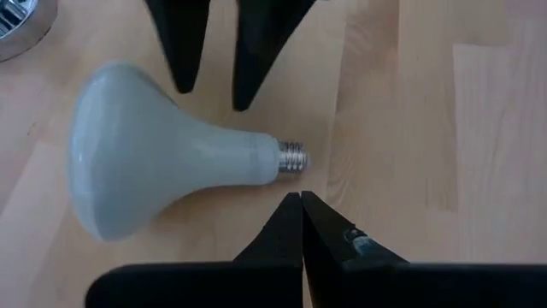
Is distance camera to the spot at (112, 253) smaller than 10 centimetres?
no

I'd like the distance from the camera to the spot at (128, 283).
Around 3.6 centimetres.

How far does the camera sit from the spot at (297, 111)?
22.6 centimetres, roughly.

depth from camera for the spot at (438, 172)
That's 20.7 centimetres.

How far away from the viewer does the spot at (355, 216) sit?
Its depth is about 19.6 centimetres.

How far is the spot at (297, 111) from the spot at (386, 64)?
Looks like 9.3 centimetres.

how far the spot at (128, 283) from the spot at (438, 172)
Roughly 22.2 centimetres.

